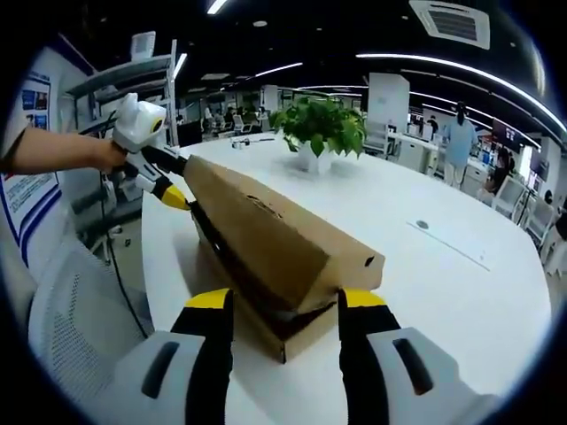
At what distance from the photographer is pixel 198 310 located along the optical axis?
0.078 metres

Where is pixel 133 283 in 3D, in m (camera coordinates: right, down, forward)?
(-1.161, 0.574, 0.997)

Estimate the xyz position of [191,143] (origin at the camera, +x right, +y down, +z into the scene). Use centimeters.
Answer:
(-134.2, -94.7, 235.5)

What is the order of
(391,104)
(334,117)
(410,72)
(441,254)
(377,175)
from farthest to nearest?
(391,104)
(410,72)
(377,175)
(334,117)
(441,254)

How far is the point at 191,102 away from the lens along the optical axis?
526.7 cm

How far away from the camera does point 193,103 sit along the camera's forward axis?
530.7 cm

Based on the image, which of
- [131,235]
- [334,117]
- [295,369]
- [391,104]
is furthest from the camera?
[391,104]

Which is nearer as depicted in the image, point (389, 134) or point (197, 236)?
point (197, 236)

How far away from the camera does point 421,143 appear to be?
7.487 feet

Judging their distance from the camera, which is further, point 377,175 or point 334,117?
point 377,175

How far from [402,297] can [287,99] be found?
6784 mm

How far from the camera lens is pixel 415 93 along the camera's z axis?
3.999 metres

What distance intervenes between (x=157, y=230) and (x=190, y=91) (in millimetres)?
6987

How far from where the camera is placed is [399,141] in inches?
104.13

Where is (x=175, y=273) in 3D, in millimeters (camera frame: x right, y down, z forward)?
(-195, 115, 280)

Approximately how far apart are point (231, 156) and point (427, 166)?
3.234 metres

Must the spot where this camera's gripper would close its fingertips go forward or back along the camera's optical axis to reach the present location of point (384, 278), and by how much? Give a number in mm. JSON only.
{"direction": "forward", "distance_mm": 147}

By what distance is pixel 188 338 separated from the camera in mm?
55

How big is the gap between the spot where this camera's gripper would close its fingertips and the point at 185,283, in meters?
0.233

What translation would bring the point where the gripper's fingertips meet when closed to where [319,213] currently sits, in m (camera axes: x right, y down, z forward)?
(0.075, -0.044, 0.331)

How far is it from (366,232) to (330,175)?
35.6cm

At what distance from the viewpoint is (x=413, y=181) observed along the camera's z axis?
68.0 centimetres

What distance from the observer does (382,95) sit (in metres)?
4.196

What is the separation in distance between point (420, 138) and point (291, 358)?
539.3 cm

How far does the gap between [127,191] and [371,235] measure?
2.533 meters

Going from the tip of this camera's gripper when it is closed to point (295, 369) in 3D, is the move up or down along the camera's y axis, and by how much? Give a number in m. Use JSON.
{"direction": "down", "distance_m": 0.132}

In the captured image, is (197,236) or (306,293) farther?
(197,236)
